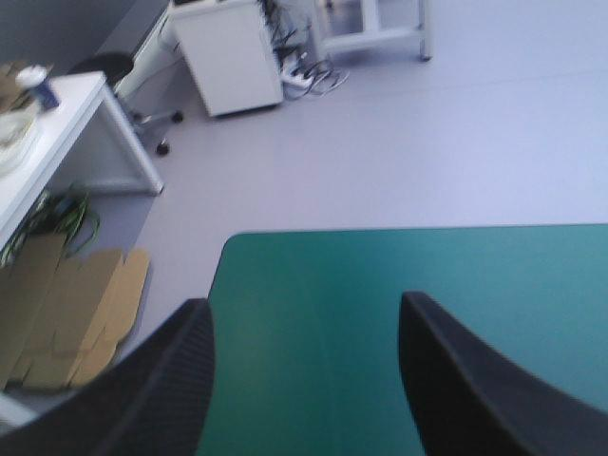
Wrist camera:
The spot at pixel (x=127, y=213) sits 2.16 m from the camera.
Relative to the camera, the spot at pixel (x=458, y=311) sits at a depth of 0.60 m.
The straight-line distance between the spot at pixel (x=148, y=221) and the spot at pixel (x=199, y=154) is 0.47 m.
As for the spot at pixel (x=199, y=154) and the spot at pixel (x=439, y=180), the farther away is the spot at pixel (x=199, y=154).
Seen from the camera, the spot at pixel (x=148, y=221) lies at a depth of 2.08 m.
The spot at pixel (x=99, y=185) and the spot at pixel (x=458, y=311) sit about 2.02 m from each other.
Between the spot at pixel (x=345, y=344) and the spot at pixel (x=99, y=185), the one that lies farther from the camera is the spot at pixel (x=99, y=185).
